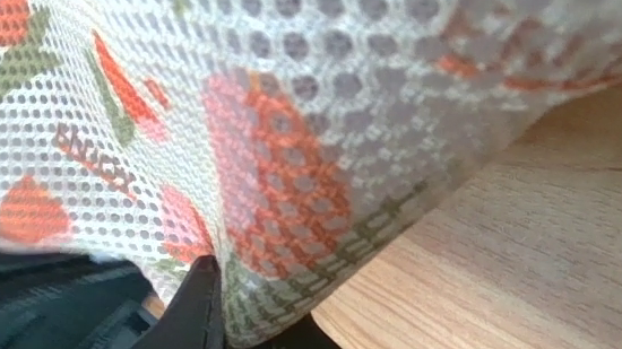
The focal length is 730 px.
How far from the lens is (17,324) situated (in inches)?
7.60

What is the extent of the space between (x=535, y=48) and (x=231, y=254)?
0.171 feet

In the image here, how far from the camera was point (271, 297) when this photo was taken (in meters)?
0.103

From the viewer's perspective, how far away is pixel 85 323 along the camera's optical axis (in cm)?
20.1

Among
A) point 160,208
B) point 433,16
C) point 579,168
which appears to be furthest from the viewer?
point 160,208

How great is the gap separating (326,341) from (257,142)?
0.029m

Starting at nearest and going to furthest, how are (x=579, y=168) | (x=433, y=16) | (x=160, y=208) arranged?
(x=433, y=16), (x=579, y=168), (x=160, y=208)

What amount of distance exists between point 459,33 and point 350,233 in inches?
1.28

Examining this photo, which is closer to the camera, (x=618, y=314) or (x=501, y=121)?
(x=501, y=121)

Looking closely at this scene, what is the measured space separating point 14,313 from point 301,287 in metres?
0.119

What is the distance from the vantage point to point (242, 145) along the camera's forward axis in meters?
0.093

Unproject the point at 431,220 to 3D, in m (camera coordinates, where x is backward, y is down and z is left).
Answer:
(-0.155, 0.010, -0.025)

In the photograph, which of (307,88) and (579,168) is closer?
(307,88)

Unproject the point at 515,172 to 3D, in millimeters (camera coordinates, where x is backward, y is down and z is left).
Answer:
(-132, 0, -36)

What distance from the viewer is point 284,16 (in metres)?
0.080

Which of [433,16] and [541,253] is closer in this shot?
[433,16]

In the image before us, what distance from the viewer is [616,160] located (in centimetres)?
11.5

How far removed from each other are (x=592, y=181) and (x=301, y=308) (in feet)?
0.171

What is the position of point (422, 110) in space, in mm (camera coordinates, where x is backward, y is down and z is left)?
(-82, -7, -12)

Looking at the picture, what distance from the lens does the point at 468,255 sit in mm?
151

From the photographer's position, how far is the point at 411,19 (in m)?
0.075

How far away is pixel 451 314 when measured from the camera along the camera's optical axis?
6.50 inches
